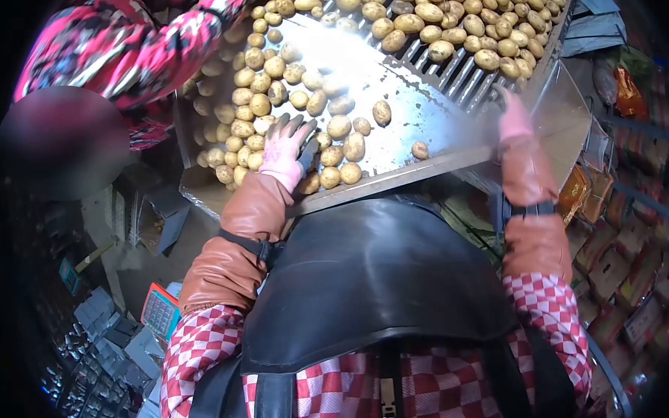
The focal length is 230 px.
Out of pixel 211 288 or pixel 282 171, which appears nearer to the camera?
pixel 211 288

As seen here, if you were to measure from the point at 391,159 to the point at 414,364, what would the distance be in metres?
0.439

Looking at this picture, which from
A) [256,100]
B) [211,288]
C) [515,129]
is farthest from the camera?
[256,100]

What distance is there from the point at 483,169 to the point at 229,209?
0.939 m

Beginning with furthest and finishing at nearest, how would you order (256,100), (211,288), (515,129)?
(256,100)
(515,129)
(211,288)

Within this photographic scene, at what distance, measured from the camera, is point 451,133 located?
45.9 centimetres

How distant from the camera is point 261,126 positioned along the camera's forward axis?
1.542ft

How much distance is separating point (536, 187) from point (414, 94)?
0.315 metres

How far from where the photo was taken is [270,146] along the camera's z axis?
0.412 m

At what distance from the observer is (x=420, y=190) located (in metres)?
1.340

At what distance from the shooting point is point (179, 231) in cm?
151.4

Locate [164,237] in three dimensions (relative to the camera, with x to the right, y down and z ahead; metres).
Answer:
(-1.321, 0.223, 1.419)

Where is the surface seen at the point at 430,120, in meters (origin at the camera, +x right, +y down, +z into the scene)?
(0.212, -0.198, 0.455)

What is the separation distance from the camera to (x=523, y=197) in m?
0.269

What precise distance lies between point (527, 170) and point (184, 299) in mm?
548

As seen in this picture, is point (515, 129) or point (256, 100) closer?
point (515, 129)

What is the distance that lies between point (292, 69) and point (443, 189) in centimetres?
115.5

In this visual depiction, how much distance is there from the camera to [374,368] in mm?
116

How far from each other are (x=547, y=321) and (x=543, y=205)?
0.196m

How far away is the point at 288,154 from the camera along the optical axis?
1.295 ft

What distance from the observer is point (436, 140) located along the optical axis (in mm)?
469

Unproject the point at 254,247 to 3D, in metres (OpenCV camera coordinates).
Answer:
(-0.130, 0.061, 0.356)
